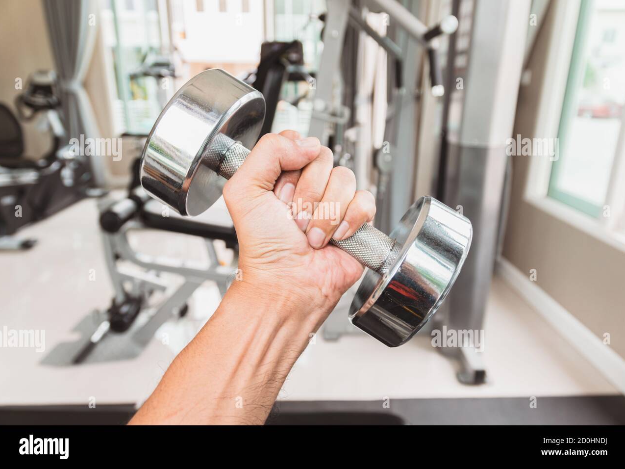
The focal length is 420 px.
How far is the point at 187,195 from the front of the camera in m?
0.70

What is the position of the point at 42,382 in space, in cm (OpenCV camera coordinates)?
(-124, 68, 193)

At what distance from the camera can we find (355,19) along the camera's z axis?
2.04 meters

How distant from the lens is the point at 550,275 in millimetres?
2454

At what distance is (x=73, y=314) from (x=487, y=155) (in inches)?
96.2

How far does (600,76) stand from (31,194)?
4.55 m

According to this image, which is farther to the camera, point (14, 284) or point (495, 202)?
point (14, 284)

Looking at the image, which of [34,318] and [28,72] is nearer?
[34,318]

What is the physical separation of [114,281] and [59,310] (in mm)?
620

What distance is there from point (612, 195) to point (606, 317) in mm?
572

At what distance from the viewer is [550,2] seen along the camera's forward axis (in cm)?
251

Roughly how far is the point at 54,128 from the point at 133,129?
158cm

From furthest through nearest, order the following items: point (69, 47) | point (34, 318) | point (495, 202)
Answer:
point (69, 47) → point (34, 318) → point (495, 202)

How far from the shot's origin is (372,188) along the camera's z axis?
161 inches

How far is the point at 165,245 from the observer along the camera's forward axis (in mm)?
3666

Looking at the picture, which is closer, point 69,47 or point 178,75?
point 178,75

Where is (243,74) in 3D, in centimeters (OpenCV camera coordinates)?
(-37, -87, 227)

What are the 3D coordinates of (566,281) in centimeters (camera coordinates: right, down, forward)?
(139, 26, 229)

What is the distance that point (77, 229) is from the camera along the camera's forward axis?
399 cm

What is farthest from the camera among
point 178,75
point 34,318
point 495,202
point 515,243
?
point 178,75

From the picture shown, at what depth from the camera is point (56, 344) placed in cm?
222

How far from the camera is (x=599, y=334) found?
202 centimetres

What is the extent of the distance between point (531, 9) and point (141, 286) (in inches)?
111
